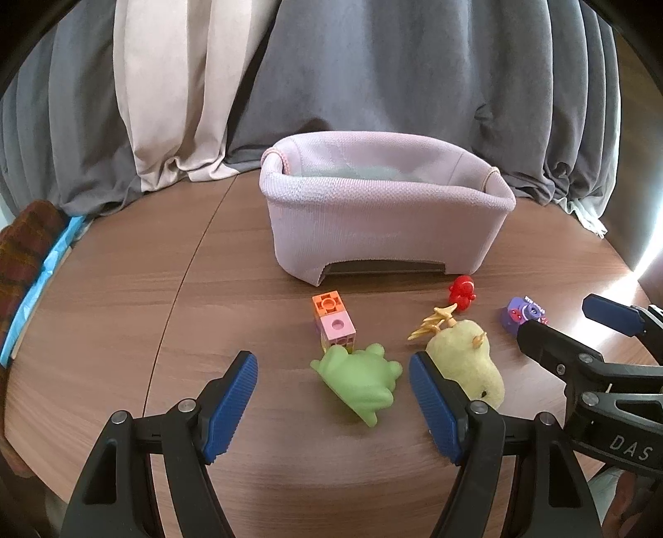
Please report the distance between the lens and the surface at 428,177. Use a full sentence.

Seen from the camera, the surface at 428,177 lies at a depth of 285 mm.

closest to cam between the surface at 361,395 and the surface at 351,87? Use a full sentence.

The nearer to the camera, of the surface at 361,395 and the surface at 351,87, is the surface at 361,395.

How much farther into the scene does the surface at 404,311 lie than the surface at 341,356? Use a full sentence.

In this image, the surface at 404,311 is behind the surface at 341,356 by roughly 84 mm.

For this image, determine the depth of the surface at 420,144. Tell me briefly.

The surface at 420,144 sits 263 mm from the camera.

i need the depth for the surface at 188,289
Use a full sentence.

The estimated depth of the surface at 188,289 from the camera is 247 mm.

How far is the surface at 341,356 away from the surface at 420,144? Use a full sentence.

In the real scene, the surface at 341,356 and the surface at 420,144 are separated by 265 mm, point to point.

